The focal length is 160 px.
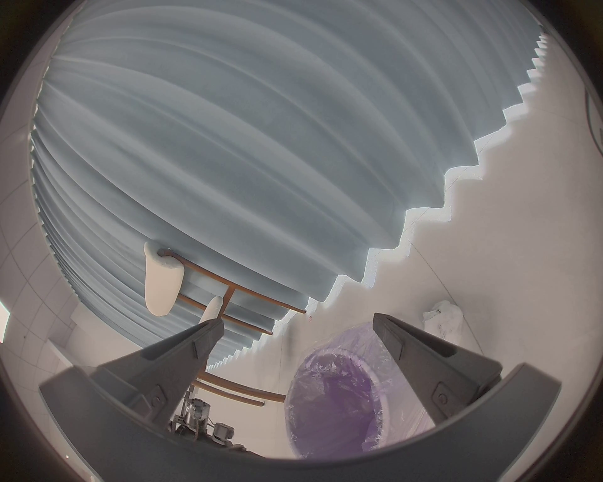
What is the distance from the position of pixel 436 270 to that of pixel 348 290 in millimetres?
347

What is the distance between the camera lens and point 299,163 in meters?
0.346

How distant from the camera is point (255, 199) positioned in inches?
16.67

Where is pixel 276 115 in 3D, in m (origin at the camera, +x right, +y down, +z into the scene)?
(-0.056, -0.297, 0.321)

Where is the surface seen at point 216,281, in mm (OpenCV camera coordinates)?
(-401, 190, 713)

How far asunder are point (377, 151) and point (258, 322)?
988 millimetres

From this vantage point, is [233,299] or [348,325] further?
[233,299]

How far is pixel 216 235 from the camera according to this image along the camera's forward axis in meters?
0.511

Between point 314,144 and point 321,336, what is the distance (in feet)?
2.227

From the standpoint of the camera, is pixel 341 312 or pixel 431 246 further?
pixel 341 312

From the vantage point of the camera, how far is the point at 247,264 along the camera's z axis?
55.9cm

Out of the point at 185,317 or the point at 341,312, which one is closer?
the point at 341,312

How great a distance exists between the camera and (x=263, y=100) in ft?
0.995

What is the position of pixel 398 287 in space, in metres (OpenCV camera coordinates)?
(0.300, 0.140, 0.445)

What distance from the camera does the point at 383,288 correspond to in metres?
0.492

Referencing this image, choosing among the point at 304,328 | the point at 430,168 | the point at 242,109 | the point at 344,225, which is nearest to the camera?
the point at 242,109

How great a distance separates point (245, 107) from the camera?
0.952ft

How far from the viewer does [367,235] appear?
0.510 m

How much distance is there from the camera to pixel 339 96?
0.265 metres

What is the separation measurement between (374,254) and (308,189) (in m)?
0.368

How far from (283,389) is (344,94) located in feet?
3.443

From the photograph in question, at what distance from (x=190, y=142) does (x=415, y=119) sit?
2.069 ft

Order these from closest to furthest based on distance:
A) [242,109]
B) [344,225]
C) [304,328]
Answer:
[242,109] < [344,225] < [304,328]
